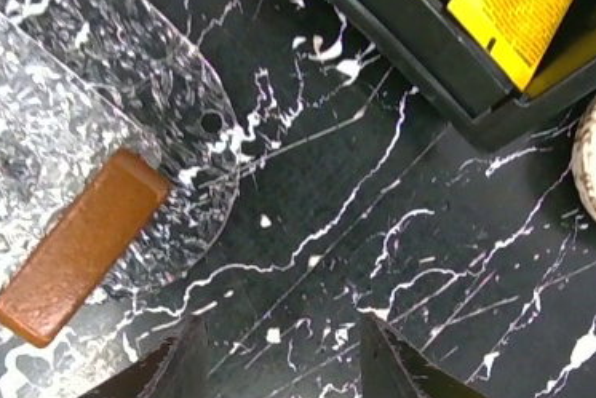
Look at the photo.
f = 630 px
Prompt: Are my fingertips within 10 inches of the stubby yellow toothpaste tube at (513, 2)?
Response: Yes

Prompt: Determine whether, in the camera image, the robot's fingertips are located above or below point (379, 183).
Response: The robot's fingertips appear below point (379, 183) in the camera image.

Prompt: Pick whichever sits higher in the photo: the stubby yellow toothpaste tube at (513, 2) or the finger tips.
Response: In the photo, the stubby yellow toothpaste tube at (513, 2) appears higher than the finger tips.

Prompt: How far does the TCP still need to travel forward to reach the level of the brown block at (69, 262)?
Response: 2.9 centimetres along the approach axis.

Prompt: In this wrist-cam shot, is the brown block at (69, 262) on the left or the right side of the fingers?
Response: Looks like left.

